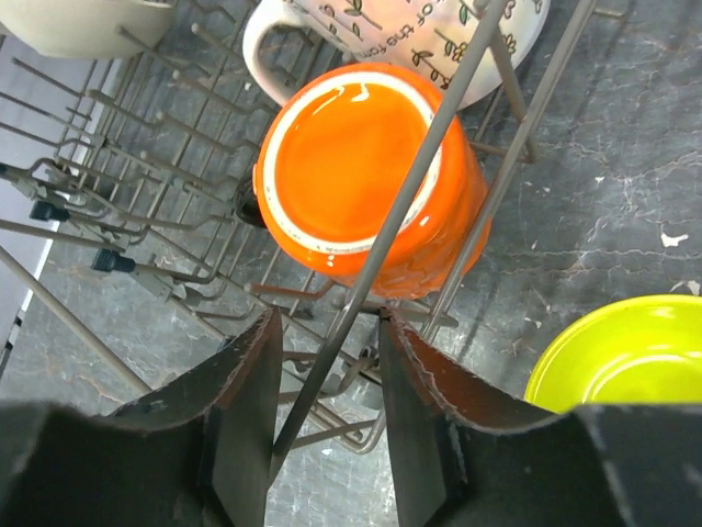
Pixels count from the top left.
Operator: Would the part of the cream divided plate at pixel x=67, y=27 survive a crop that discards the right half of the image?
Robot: yes
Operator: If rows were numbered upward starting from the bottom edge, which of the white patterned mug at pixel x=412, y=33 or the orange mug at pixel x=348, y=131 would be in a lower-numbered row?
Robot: the orange mug
